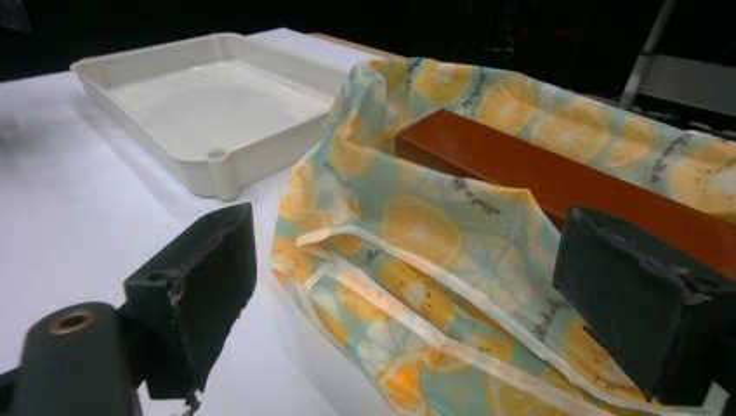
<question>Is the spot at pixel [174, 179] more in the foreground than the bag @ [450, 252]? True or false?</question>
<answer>false</answer>
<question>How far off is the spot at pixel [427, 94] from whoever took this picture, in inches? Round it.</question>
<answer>The depth is 12 in.</answer>
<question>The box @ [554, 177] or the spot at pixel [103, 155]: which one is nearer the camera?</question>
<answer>That would be the box @ [554, 177].</answer>
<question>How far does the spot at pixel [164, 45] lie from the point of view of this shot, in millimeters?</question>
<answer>483 mm from the camera.</answer>
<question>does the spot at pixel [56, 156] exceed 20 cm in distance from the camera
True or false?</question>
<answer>true</answer>
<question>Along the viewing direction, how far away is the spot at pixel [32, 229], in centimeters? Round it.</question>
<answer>Its depth is about 26 cm.</answer>
